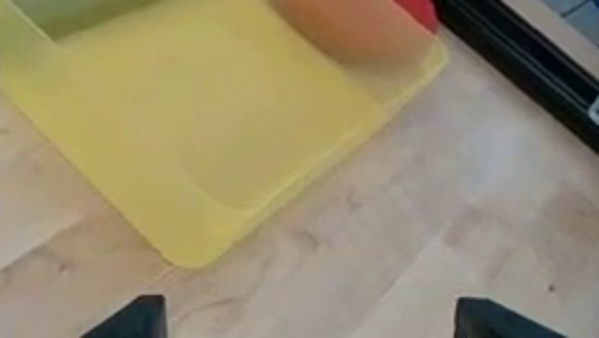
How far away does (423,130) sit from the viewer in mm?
563

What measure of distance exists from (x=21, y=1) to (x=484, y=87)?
396 millimetres

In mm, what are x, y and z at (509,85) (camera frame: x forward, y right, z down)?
(663, 182, -73)

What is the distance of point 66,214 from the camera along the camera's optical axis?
14.64 inches

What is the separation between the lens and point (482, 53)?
0.674 meters

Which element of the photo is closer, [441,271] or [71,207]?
[71,207]

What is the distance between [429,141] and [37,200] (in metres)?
0.299

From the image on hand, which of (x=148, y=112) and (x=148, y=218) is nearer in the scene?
(x=148, y=218)

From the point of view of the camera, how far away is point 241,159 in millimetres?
455

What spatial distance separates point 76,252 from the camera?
0.359m

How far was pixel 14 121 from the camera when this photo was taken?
0.393 meters

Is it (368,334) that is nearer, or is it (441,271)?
(368,334)

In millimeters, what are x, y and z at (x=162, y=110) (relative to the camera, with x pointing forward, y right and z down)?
(451, -86, -36)

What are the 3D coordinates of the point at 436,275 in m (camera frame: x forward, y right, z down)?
(0.469, 0.085, 0.067)

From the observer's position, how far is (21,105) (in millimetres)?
394

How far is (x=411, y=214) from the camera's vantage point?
49.6cm

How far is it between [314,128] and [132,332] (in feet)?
1.380

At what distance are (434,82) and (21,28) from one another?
35.4 centimetres

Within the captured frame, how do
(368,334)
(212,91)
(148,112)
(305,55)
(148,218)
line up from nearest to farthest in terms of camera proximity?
1. (148,218)
2. (368,334)
3. (148,112)
4. (212,91)
5. (305,55)

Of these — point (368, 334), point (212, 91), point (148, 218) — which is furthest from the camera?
point (212, 91)

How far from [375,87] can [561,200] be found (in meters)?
0.172

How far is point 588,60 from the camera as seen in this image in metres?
0.747

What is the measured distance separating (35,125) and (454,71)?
1.215ft
